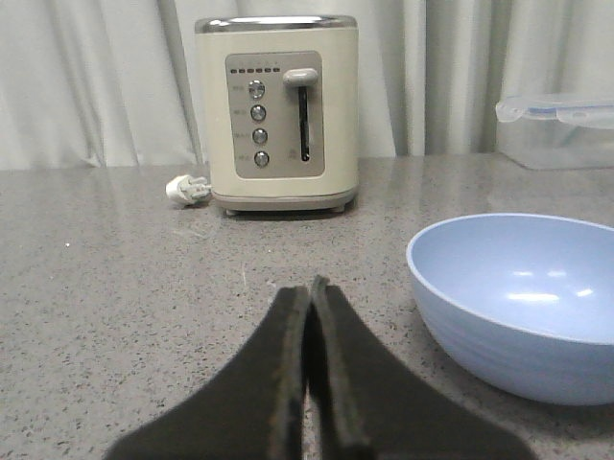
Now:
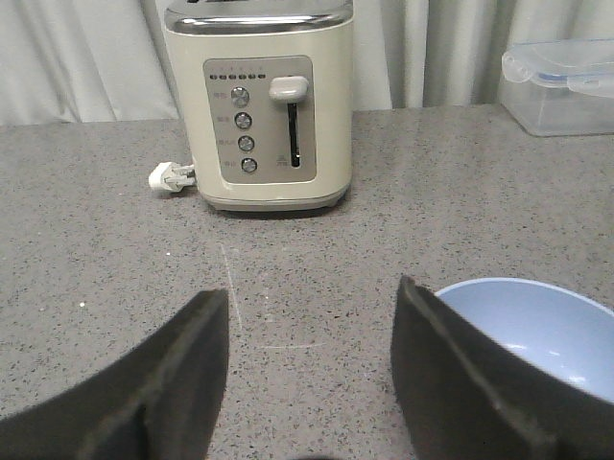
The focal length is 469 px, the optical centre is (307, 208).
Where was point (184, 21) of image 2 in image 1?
[211, 23]
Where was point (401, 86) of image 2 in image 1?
[404, 137]
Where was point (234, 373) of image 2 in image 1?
[240, 317]
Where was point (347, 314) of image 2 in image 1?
[355, 279]
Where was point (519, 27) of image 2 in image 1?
[509, 84]
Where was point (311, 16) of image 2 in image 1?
[320, 18]
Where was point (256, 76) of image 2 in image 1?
[271, 69]
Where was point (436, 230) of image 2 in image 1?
hidden
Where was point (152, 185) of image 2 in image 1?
[168, 193]
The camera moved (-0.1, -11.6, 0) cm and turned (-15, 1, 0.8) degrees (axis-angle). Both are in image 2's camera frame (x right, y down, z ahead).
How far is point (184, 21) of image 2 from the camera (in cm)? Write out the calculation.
Match in image 1: (211, 23)
Lens distortion: small
Corrected for the turn = (211, 23) rotated by (15, -1, -0.8) degrees = (183, -139)
Disparity in y = -139 − 21 = -160 px
Pixels from centre = -139 − 208 = -347 px
Depth = (focal length × move down − pixels from centre × move ahead) / disparity = (469 × (-11.6) − (-347) × 0) / (-160) = (-5440.4 − 0) / (-160) = -5440.4 / (-160) = 34.0 cm
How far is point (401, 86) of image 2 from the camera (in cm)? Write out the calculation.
Match in image 1: (404, 137)
Lens distortion: small
Corrected for the turn = (404, 137) rotated by (15, -1, -0.8) degrees = (401, 2)
Disparity in y = 2 − 86 = -84 px
Pixels from centre = 2 − 208 = -206 px
Depth = (focal length × move down − pixels from centre × move ahead) / disparity = (469 × (-11.6) − (-206) × 0) / (-84) = (-5440.4 − 0) / (-84) = -5440.4 / (-84) = 64.8 cm
